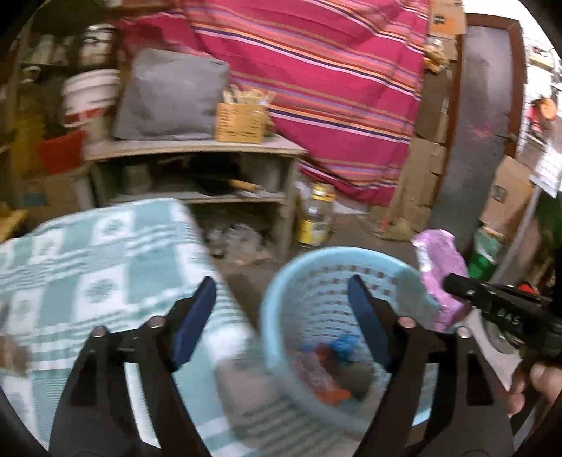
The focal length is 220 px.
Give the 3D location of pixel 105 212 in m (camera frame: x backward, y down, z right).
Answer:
(-0.322, -0.022, -0.343)

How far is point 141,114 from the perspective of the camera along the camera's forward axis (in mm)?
624

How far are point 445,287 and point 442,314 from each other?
0.03m

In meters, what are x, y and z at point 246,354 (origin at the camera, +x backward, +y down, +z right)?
(-0.166, 0.116, -0.031)

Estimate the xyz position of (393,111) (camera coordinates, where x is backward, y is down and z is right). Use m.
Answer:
(-1.093, -0.698, 0.698)

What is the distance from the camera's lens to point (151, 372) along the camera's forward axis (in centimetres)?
4.6

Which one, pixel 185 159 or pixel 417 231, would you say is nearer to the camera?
pixel 185 159

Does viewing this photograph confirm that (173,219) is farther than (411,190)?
No

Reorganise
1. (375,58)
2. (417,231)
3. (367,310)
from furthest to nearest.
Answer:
(417,231) > (375,58) > (367,310)

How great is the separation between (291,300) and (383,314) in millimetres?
192

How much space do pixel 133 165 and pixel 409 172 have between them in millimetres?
1644

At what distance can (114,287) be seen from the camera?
0.20 metres

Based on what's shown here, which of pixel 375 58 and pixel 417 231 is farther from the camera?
pixel 417 231

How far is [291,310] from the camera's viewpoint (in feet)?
0.89

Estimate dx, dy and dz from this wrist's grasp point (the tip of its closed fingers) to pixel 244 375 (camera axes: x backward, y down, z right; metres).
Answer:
(-0.016, 0.093, -0.030)

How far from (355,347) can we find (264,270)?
2.156 ft

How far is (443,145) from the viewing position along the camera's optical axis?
115.4cm

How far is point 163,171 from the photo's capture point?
811mm

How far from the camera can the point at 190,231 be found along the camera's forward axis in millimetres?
328

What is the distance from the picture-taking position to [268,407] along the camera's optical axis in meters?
0.12

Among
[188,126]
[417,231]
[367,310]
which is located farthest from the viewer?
[417,231]

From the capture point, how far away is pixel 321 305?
1.083ft

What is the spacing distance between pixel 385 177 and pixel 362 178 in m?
0.23

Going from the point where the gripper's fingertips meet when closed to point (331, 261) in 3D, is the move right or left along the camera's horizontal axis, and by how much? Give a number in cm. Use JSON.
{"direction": "right", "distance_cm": 6.9}

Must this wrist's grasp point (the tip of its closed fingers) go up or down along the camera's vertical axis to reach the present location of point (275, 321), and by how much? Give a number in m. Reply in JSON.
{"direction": "down", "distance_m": 0.053}

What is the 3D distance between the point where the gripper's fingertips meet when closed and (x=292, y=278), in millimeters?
118

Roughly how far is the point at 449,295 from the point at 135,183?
92.5 centimetres
